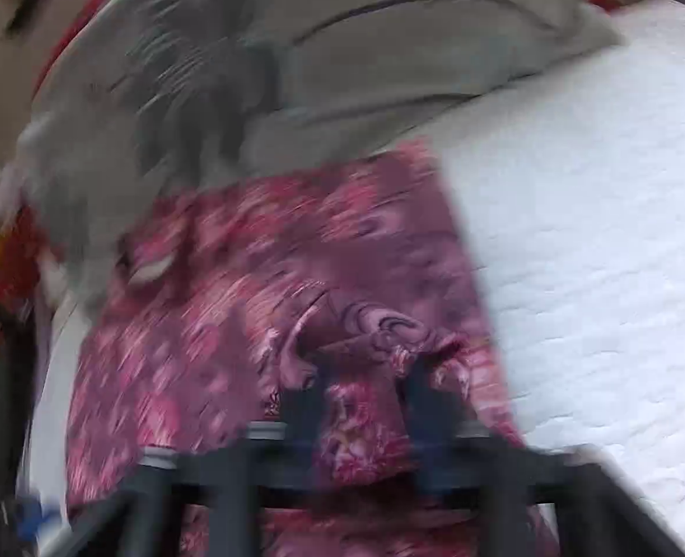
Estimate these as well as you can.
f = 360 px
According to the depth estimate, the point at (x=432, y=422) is 83 mm from the camera.
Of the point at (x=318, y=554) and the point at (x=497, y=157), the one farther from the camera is the point at (x=497, y=157).
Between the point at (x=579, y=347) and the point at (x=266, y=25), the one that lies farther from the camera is the point at (x=266, y=25).
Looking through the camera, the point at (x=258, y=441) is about 78 mm away.
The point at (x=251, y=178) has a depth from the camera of 249 mm.
